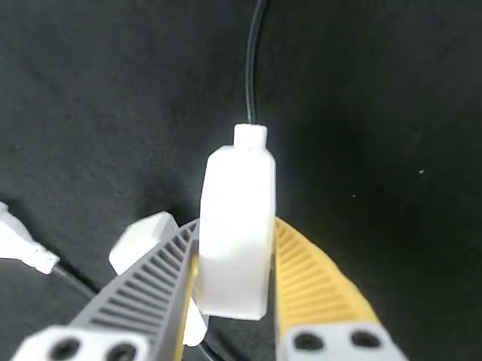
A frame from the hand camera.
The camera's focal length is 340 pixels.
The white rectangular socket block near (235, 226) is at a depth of 0.099 metres.
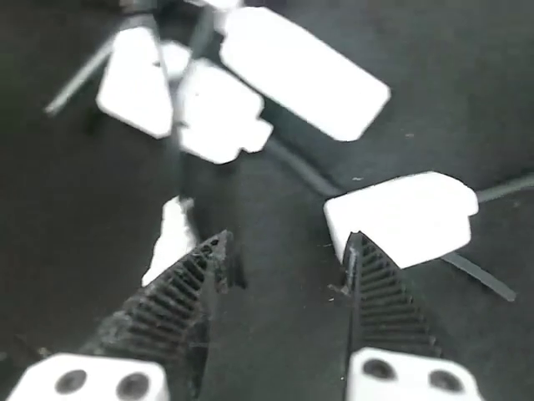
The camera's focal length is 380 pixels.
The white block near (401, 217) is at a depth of 0.141 metres.
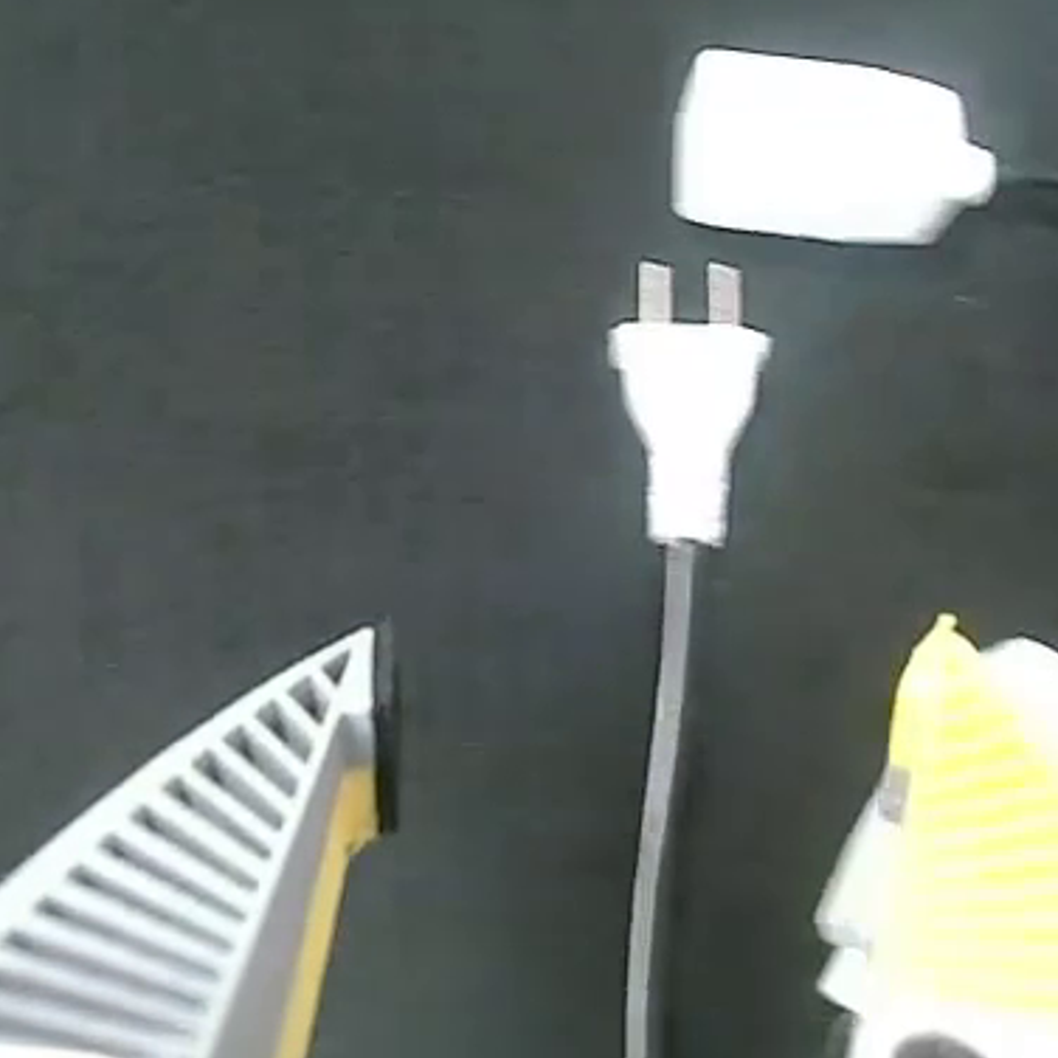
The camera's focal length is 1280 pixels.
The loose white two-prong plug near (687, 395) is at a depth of 0.223 metres.
